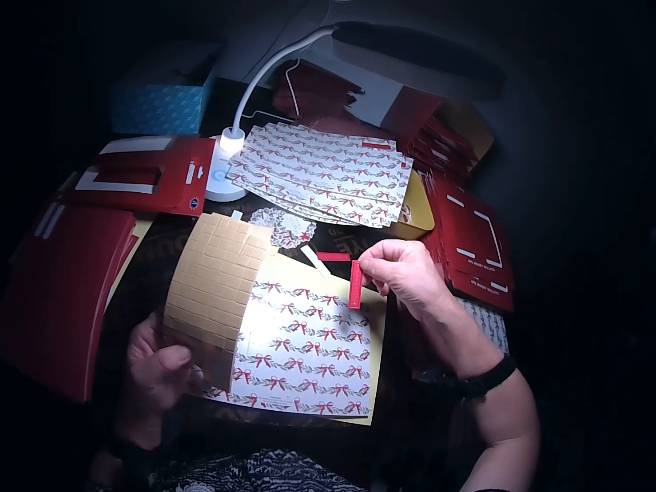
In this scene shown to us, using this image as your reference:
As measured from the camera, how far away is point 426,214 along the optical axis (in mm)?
540

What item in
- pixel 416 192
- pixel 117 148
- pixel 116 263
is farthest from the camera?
pixel 416 192

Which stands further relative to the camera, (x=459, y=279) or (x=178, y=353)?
(x=459, y=279)

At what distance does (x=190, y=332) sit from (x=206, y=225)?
0.320 ft

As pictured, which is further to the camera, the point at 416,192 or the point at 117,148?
the point at 416,192

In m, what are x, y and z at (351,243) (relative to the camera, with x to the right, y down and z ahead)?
(0.041, -0.005, 0.478)

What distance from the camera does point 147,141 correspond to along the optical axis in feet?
1.33

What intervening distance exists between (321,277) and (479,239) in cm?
37.8

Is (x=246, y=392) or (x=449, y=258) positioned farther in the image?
(x=449, y=258)

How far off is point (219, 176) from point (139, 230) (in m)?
0.16

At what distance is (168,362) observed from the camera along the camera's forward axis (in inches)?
7.24

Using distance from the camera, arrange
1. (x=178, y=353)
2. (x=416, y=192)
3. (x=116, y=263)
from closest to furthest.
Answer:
1. (x=178, y=353)
2. (x=116, y=263)
3. (x=416, y=192)

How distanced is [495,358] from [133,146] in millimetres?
644

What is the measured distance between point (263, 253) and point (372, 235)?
1.009 ft

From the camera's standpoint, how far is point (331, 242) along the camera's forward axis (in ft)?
1.51

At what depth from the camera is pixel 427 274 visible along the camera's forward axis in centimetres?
28.3

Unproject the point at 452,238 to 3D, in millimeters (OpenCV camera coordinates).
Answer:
(241, -14, 492)

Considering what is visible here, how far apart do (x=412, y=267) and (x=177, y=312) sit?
23.9cm

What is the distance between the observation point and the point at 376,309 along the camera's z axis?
420mm

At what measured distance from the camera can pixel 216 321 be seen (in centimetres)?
20.0

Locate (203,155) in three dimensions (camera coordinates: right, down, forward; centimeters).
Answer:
(-21.1, -15.7, 41.5)

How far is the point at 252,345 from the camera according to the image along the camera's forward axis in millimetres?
313

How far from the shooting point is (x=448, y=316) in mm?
263
